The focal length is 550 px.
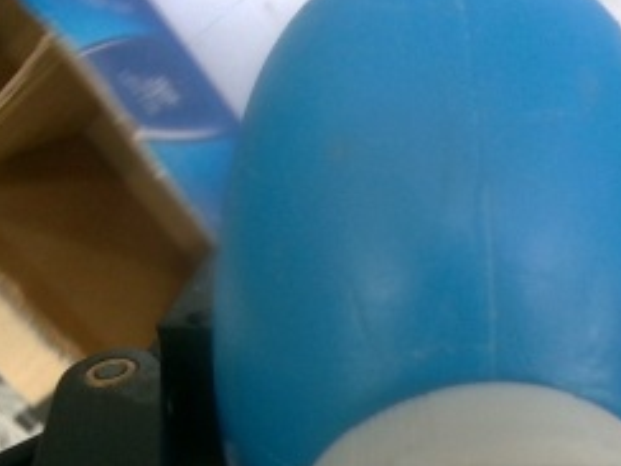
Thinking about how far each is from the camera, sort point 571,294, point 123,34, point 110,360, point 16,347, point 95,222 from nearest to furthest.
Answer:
point 571,294
point 110,360
point 123,34
point 95,222
point 16,347

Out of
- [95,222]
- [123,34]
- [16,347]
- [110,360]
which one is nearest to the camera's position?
[110,360]

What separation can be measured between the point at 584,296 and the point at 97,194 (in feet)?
1.14

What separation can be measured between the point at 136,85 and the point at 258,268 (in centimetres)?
21.2

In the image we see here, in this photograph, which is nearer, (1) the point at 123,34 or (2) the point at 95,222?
(1) the point at 123,34

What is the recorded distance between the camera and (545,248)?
0.198 feet

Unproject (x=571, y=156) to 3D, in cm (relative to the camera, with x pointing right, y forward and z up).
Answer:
(3.1, 6.3, 0.9)

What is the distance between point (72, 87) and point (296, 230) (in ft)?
0.87

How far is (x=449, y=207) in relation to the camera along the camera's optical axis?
0.06 meters

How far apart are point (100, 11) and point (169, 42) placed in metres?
0.07

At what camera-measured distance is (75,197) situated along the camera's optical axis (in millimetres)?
342

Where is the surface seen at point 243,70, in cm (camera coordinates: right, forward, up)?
(-4.3, 37.5, 10.8)

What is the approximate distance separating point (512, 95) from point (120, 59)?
232mm

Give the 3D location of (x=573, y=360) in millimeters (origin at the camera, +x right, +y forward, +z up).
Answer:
(30, 59, -14)

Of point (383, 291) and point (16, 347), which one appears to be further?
point (16, 347)

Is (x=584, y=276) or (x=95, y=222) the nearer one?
(x=584, y=276)

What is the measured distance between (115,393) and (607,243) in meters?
0.06

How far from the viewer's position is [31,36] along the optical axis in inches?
14.57

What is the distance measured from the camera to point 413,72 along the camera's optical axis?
68 millimetres

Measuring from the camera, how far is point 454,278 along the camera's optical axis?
2.41 inches

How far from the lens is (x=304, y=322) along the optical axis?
0.07 meters

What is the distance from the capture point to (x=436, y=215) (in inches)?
2.46

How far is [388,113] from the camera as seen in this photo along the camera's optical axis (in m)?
0.07
